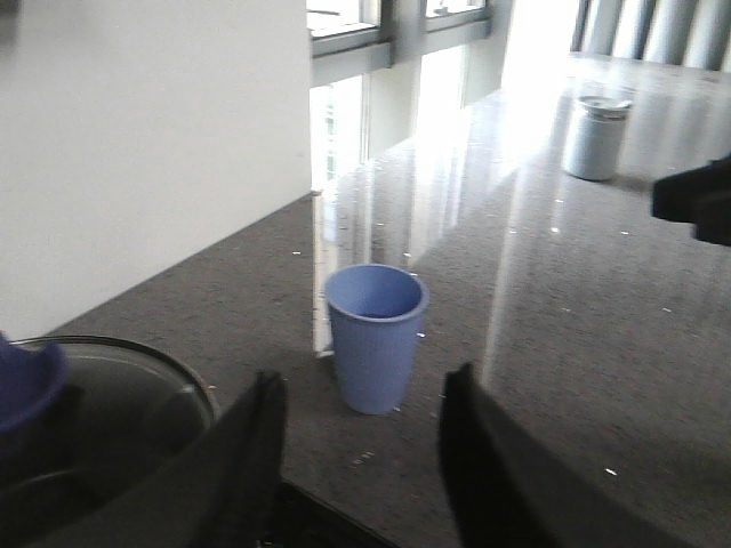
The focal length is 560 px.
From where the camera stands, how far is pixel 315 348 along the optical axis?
541mm

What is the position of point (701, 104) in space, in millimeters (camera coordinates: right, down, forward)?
(909, -398, 1539)

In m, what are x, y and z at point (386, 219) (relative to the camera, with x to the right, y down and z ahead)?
(0.029, -0.044, 0.791)

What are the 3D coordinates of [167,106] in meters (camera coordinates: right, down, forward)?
(-0.206, -0.150, 0.586)

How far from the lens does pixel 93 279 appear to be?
0.562 metres

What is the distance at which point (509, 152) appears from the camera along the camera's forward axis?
108.1 centimetres

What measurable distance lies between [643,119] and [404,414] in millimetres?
1184

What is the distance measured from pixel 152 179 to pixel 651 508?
21.05 inches

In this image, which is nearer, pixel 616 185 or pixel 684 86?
pixel 616 185

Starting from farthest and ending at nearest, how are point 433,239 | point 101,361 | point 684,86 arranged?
point 684,86, point 433,239, point 101,361

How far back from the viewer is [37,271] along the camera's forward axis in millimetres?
506

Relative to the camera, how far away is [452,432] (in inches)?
4.11

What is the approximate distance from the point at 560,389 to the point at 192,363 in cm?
33.2

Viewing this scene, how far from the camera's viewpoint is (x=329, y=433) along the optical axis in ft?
1.469

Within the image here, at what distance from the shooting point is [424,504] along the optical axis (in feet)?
1.306

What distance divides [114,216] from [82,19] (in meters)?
0.181

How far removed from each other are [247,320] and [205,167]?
0.655 feet

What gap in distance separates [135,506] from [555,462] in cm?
5.6

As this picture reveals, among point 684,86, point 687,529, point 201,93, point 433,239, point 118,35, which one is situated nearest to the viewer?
point 687,529

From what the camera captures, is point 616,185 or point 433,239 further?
point 616,185

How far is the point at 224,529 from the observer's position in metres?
0.073

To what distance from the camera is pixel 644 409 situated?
49.5 centimetres

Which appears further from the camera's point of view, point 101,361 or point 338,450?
point 338,450
